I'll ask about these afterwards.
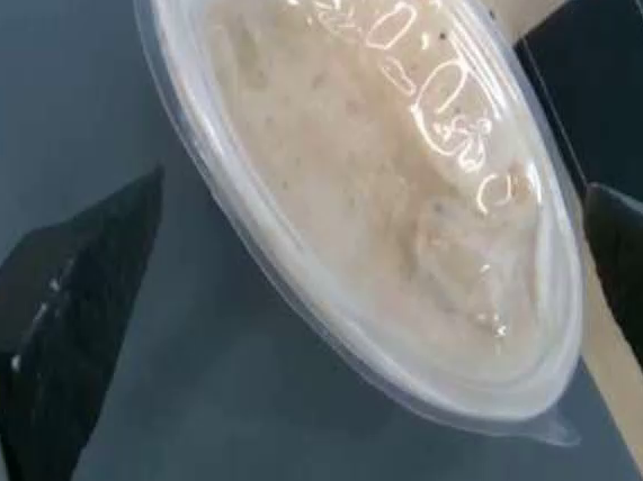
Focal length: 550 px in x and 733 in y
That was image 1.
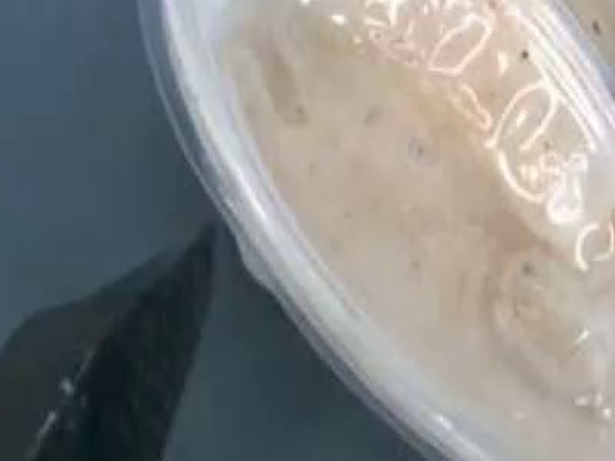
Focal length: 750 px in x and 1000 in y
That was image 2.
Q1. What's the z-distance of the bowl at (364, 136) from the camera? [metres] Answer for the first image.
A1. 0.24 meters.

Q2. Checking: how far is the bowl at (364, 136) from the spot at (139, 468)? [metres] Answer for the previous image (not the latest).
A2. 0.13 meters.

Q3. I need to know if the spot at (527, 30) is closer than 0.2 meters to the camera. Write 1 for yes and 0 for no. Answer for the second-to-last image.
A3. 0

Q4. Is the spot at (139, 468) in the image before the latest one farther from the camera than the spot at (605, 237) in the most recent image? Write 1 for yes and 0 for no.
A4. 0

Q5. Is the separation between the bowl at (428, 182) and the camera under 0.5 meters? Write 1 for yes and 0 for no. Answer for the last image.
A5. 1

